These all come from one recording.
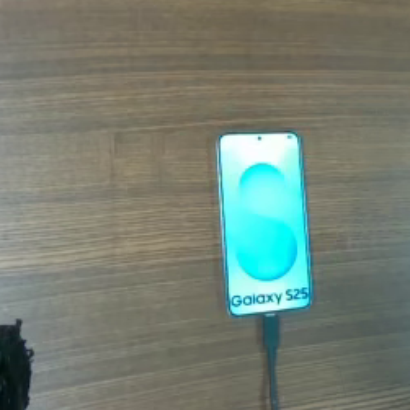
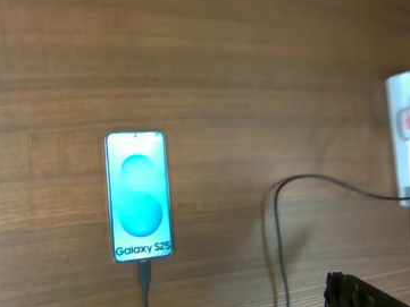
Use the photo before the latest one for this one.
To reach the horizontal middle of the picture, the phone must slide left.
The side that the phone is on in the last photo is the left.
